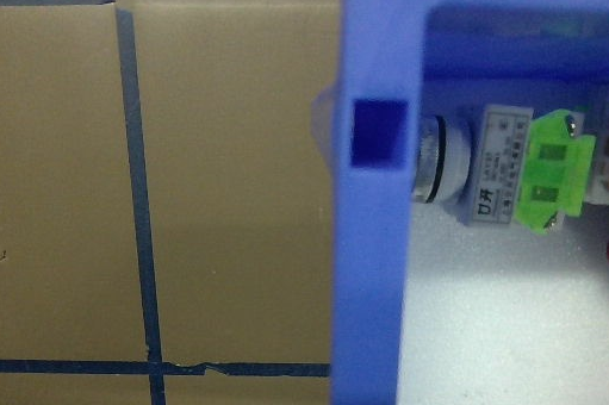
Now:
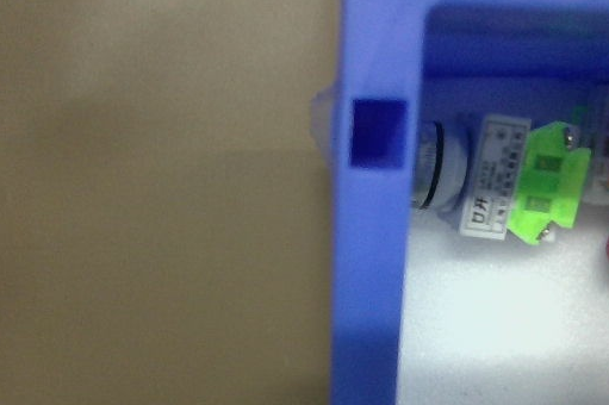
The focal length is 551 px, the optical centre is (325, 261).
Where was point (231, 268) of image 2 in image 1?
out of view
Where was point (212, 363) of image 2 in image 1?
out of view
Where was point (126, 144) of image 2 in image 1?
out of view
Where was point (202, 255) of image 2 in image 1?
out of view
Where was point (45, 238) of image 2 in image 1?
out of view
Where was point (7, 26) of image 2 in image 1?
out of view
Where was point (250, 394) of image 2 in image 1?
out of view
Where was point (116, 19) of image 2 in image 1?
out of view
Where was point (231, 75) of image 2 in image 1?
out of view
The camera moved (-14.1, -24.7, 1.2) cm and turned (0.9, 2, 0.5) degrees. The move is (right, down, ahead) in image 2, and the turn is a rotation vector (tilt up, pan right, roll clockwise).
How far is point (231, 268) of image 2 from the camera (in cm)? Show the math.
In image 1: out of view, so can't triangulate
Estimated depth ≈ 28.8 cm
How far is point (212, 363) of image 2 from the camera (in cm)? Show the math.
In image 1: out of view, so can't triangulate
Estimated depth ≈ 30.1 cm
